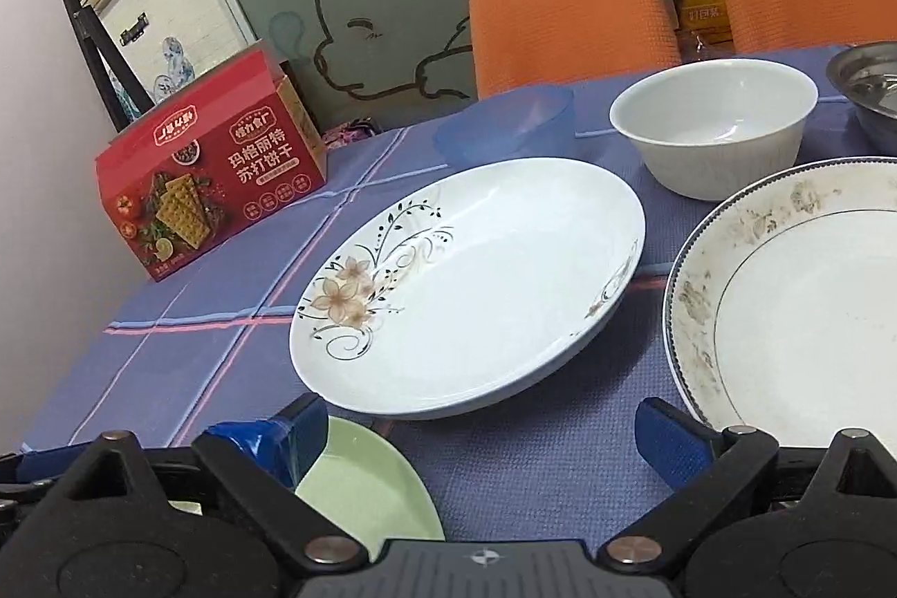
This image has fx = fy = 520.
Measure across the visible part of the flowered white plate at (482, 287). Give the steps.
Real span ≈ 17.0 cm
Opposite edges: (298, 376), (641, 205)
Span in the image = √((641 − 298)² + (376 − 205)²) = 383 px
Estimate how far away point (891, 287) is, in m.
0.161
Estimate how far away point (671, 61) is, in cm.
72.8
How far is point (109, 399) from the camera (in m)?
0.331
